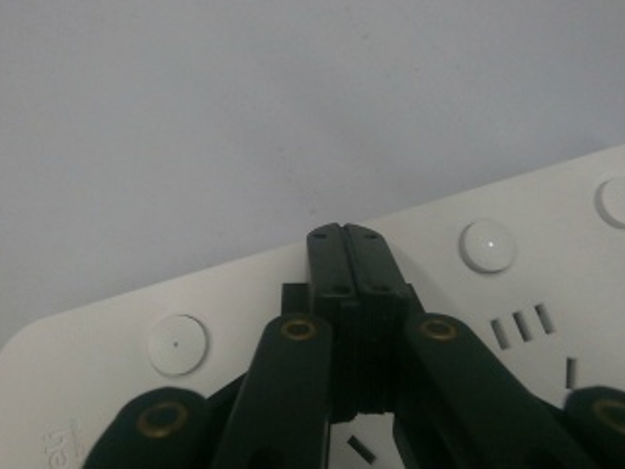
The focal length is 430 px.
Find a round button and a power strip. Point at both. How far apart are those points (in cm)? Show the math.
Round button: pixel (489, 245), depth ≈ 11.2 cm
Power strip: pixel (557, 256), depth ≈ 11.3 cm
Gap across the image ≈ 1.9 cm
Depth gap = 11.3 − 11.2 = 0.1 cm
Distance = √(gap across the image² + depth gap²) = √(1.9² + 0.1²) = 1.9 cm
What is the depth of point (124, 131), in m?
0.15
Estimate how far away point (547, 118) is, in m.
0.16
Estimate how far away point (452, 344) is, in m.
0.06
